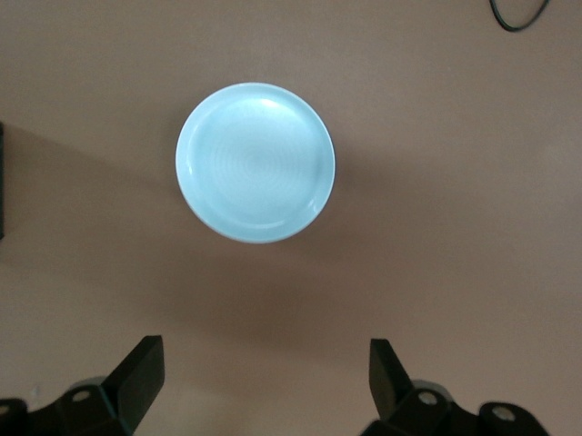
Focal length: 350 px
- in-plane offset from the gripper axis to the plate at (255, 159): 3 centimeters to the left, 10 centimeters up
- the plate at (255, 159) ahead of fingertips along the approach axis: 27 centimeters
